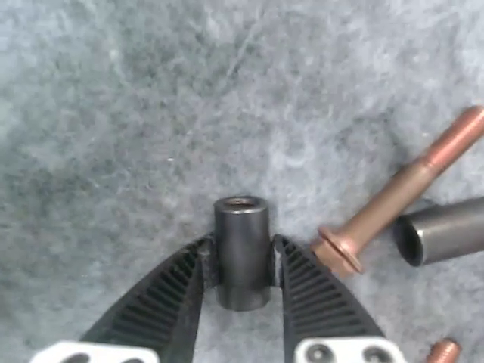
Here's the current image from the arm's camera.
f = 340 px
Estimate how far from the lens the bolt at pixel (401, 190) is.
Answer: 12 centimeters
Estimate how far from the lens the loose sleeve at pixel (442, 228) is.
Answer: 12 centimeters
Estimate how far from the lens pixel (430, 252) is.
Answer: 12 centimeters
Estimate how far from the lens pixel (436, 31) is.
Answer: 12 centimeters
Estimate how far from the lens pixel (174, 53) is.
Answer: 11 centimeters
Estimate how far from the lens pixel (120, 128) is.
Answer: 12 centimeters
